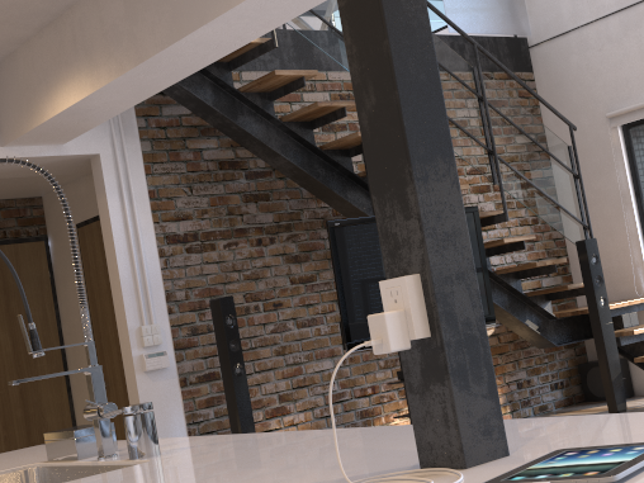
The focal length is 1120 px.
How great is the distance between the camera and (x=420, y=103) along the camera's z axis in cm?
171

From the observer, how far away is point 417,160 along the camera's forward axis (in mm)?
1689

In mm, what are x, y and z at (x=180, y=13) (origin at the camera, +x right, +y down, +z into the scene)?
(-587, -948, 4678)

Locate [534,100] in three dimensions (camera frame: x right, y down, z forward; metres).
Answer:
(1.71, -1.13, 9.00)

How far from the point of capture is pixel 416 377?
5.61ft

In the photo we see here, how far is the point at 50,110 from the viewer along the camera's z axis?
574cm

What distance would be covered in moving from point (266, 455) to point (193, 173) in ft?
15.7

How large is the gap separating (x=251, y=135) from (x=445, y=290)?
16.4 feet

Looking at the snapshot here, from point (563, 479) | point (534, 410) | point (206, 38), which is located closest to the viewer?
point (563, 479)

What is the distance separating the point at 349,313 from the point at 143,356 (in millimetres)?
1229

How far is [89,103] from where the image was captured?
18.2ft

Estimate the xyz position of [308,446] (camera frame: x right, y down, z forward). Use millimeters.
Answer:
(-27, 427, 2338)

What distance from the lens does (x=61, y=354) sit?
26.6ft

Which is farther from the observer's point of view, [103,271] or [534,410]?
[534,410]

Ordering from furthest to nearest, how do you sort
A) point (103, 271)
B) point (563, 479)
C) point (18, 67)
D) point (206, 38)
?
1. point (103, 271)
2. point (18, 67)
3. point (206, 38)
4. point (563, 479)

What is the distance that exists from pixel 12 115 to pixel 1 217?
2064 millimetres

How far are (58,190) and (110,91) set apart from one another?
252 cm

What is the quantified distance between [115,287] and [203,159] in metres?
1.00

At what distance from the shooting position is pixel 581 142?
8.74 meters

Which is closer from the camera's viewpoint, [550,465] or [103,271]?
[550,465]

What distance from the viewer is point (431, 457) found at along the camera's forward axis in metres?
1.70

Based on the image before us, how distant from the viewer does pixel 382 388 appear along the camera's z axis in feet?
24.9

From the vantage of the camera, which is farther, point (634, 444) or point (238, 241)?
point (238, 241)
